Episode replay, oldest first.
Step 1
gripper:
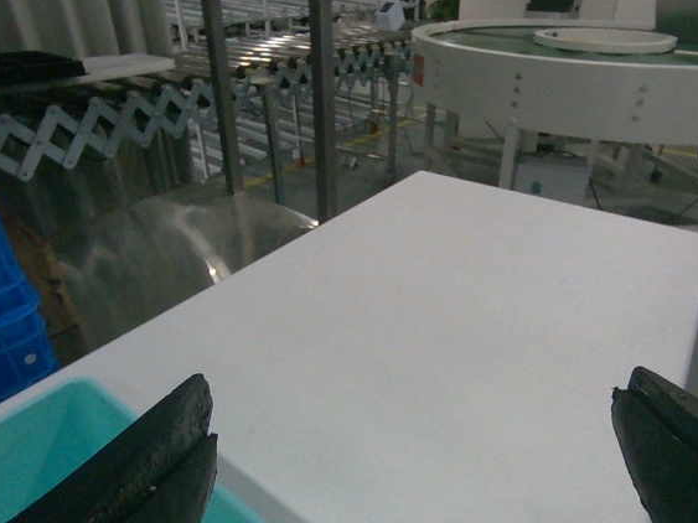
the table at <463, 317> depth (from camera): 55 centimetres
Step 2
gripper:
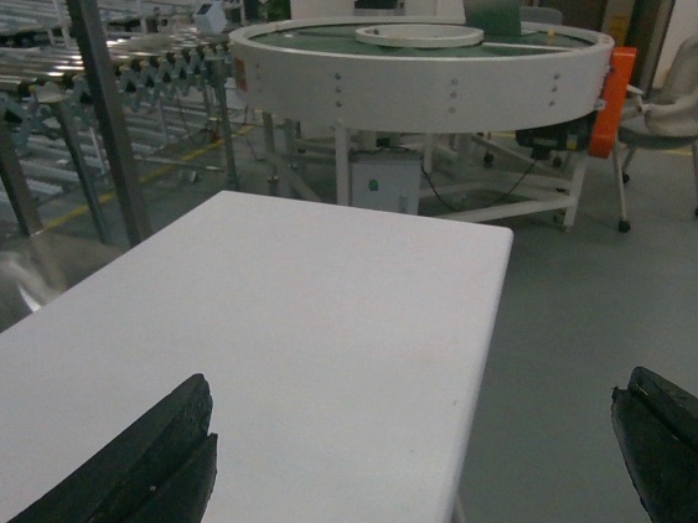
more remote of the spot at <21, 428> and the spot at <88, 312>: the spot at <88, 312>
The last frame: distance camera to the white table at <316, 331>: 53 centimetres
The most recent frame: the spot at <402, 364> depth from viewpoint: 48 centimetres
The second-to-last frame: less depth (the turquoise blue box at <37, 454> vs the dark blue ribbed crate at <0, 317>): the turquoise blue box
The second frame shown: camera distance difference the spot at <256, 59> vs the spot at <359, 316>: 130 centimetres
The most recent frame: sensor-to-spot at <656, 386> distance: 9 centimetres
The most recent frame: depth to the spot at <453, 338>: 51 centimetres
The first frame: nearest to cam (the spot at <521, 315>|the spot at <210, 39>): the spot at <521, 315>
